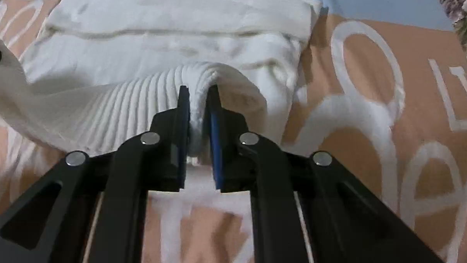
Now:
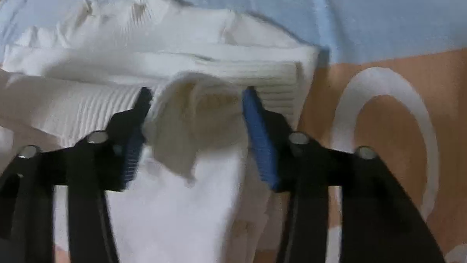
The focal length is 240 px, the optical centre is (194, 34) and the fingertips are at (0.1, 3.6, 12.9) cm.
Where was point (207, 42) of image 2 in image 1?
out of view
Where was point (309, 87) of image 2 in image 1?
[316, 20]
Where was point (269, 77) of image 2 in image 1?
[295, 6]
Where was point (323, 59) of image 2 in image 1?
[324, 11]
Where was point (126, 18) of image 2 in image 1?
out of view
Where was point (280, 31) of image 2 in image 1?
out of view
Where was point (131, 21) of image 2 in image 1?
out of view
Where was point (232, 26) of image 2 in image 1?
out of view
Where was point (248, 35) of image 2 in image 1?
out of view
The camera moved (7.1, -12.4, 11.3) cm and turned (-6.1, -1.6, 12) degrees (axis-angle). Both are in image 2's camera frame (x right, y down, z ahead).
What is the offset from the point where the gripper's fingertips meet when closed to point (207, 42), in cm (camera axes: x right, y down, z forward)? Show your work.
Same point in image 1: out of view, so can't triangulate
Estimated depth ≈ 21.2 cm
Right of the camera = (x - centre x) × depth / focal length = (207 - 194) × 21.2 / 240 = 1.1 cm
Down from the camera = (y - centre y) × depth / focal length = (42 - 34) × 21.2 / 240 = 0.7 cm
Offset = (right, down, depth) - fingertips = (1.1, 0.7, 21.2) - (0.1, 3.6, 12.9) = (1.0, -2.9, 8.3) cm
If I closed now, would that point be between the fingertips? no
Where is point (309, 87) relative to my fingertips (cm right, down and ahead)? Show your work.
Same point in image 1: (316, 20)
Lens distortion: too large to triangulate
Estimated depth ≈ 16.1 cm
Right of the camera ≈ 8.5 cm
Down from the camera ≈ 4.0 cm
Offset = (right, down, depth) - fingertips = (8.5, 4.0, 16.1) - (0.1, 3.6, 12.9) = (8.4, 0.4, 3.2) cm
If I closed now, would that point be between the fingertips? no
